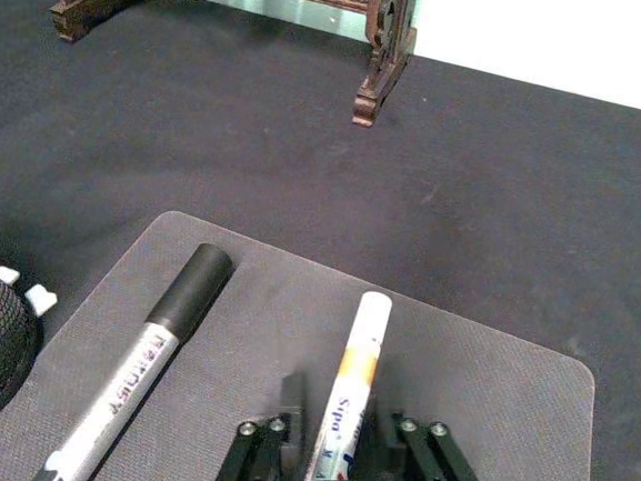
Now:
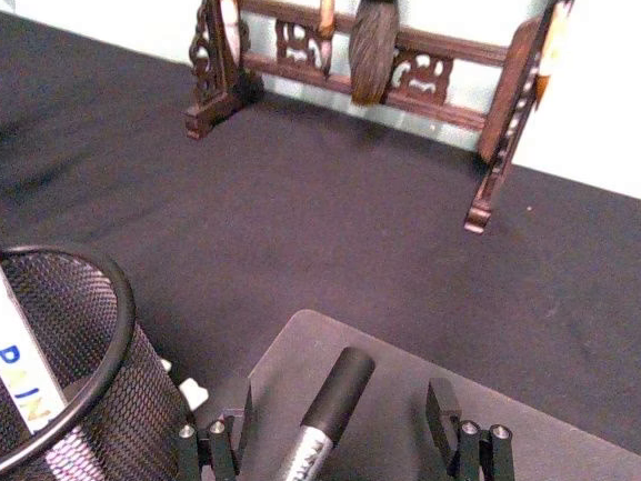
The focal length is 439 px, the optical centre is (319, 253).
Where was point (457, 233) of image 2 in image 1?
[343, 127]
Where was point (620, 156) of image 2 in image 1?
[517, 37]
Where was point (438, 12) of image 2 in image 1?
out of view
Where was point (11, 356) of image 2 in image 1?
out of view
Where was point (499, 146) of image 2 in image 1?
[377, 24]
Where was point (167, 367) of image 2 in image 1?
[10, 275]
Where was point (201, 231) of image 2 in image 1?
[68, 138]
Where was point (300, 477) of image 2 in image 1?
[137, 372]
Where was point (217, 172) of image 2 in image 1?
[91, 77]
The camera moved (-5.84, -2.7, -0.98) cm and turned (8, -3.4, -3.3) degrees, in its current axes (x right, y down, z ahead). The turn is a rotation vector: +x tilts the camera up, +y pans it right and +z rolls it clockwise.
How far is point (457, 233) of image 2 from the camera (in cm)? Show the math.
Match in image 1: (343, 127)
Lens distortion: small
With the camera's turn undone = (343, 127) rotated by (-8, 3.4, 3.3) degrees = (374, 193)
Parallax in x = 374 - 457 = -83 px
Pixels from centre = 374 - 319 = 55 px
Depth = (focal length × move right - pixels from centre × move ahead) / parallax = (439 × (-5.84) - 55 × (-0.98)) / (-83) = (-2563.76 - (-53.9)) / (-83) = -2509.86 / (-83) = 30.2 cm
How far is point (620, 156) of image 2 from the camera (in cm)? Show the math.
Match in image 1: (517, 37)
Lens distortion: small
With the camera's turn undone = (517, 37) rotated by (-8, 3.4, 3.3) degrees = (547, 116)
Parallax in x = 547 - 620 = -73 px
Pixels from centre = 547 - 319 = 228 px
Depth = (focal length × move right - pixels from centre × move ahead) / parallax = (439 × (-5.84) - 228 × (-0.98)) / (-73) = (-2563.76 - (-223.44)) / (-73) = -2340.32 / (-73) = 32.1 cm
